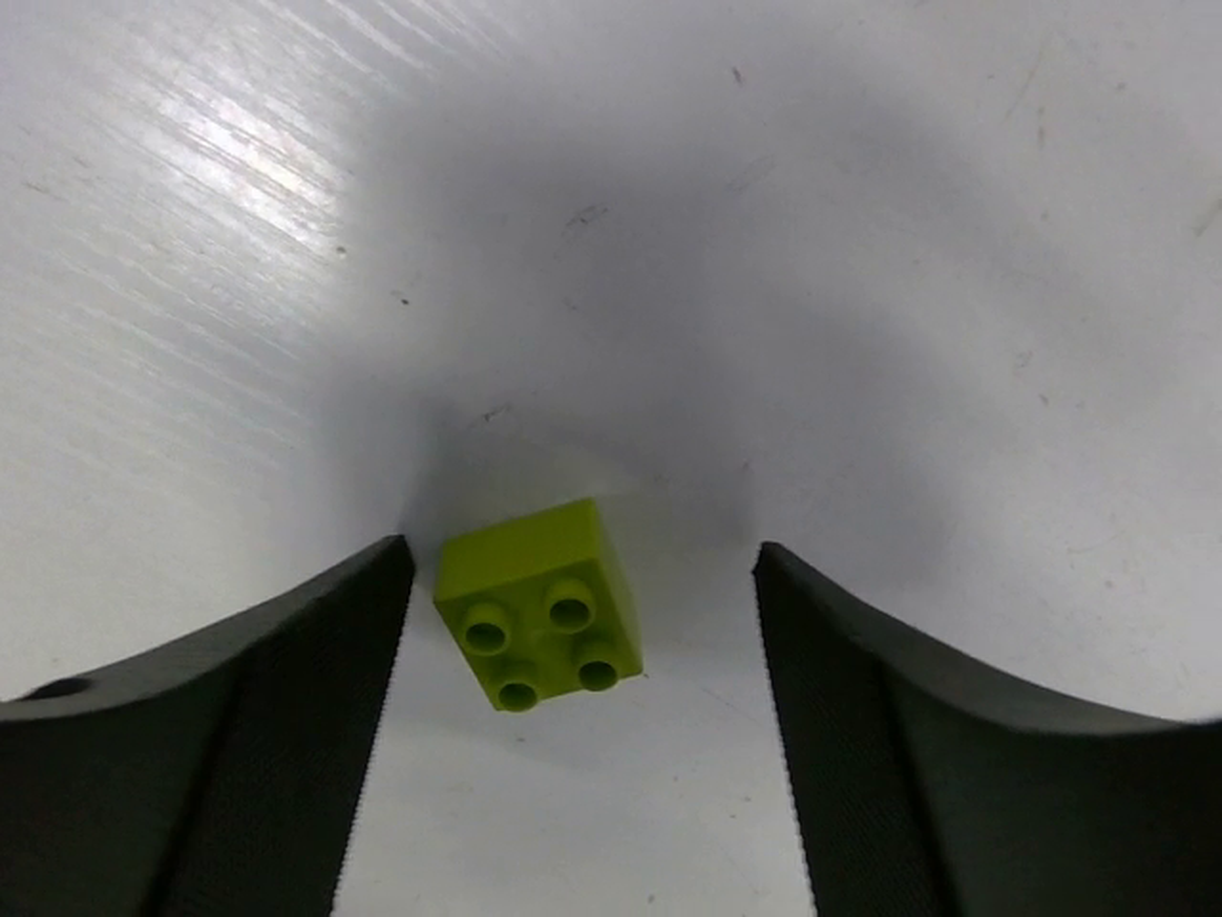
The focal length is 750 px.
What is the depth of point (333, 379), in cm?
13.1
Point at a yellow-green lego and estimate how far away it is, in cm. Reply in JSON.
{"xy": [539, 600], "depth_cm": 13.7}
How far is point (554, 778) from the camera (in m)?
0.188
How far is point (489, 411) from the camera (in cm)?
13.6
